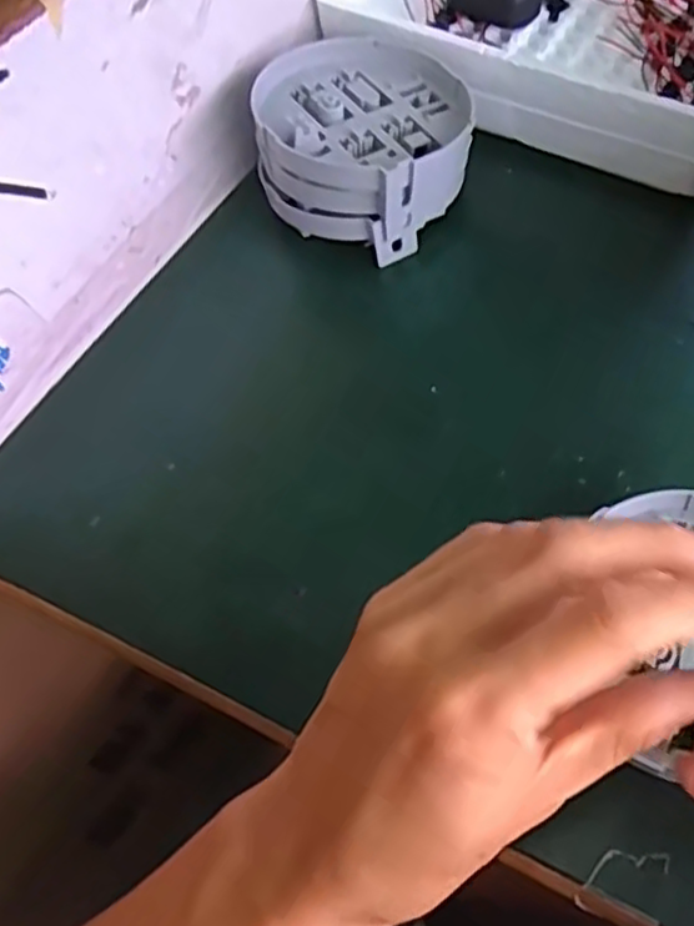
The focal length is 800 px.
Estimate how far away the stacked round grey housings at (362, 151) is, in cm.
41.3
